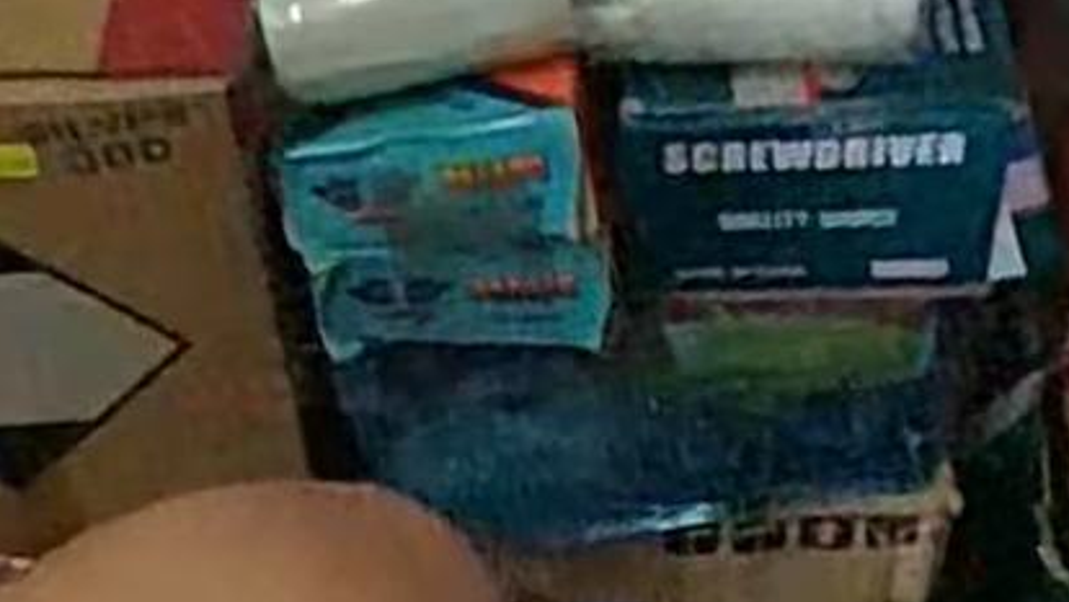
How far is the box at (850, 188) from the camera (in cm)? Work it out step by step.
Opposite edges: (609, 178), (1041, 173)
Real size ≈ 13.2 cm
Apparent size = √((1041 - 609)² + (178 - 173)²) = 432 px
Focal length ≈ 1970 px
Depth = focal length · real size / apparent size = 1970 · 13.2 / 432 = 60.2 cm
